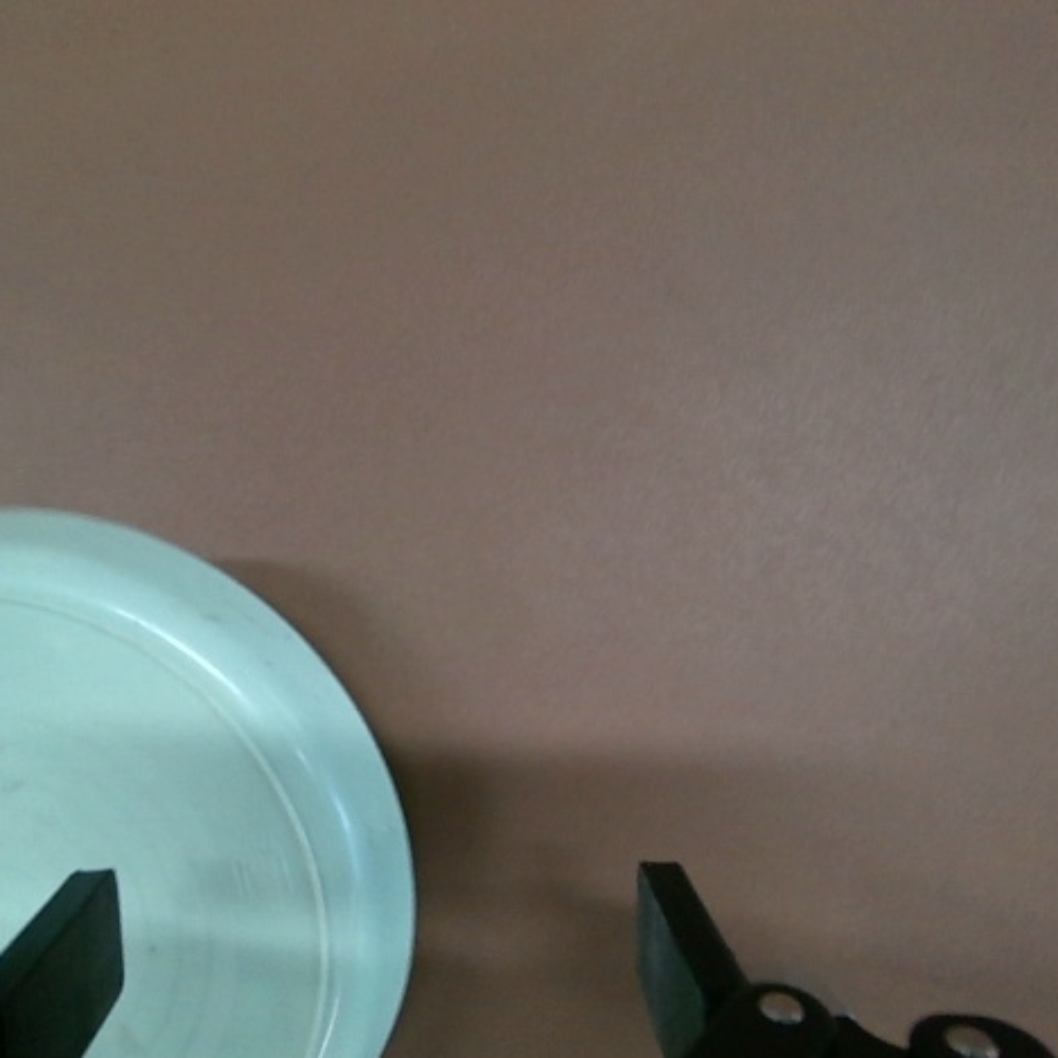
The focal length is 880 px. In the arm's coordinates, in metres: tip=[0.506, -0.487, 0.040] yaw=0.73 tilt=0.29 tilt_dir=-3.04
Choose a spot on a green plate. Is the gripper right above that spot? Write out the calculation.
Green plate: pixel (28, 770)
Going straight down, the gripper lands at: (442, 823)
Error right in the picture ≈ -0.085 m
Error up in the picture ≈ 0.017 m
Picture right, in the arm's axes = (cos(yaw), sin(yaw)) = (cos(0.73), sin(0.73)) = (0.745, 0.667)
Picture up, in the arm's axes = (-sin(yaw), cos(yaw)) = (-0.667, 0.745)
Move = error right · picture right + error up · picture up = -0.085 · (0.745, 0.667) + 0.017 · (-0.667, 0.745) = (-0.075, -0.044) m
Goal = tip + move = (0.506, -0.487) + (-0.075, -0.044) = (0.431, -0.531) m
Distance to move = √((-0.075)² + (-0.044)²) = 0.087 m
Lined up (within 0.02 m)? 0.087 ≥ 0.02, so no
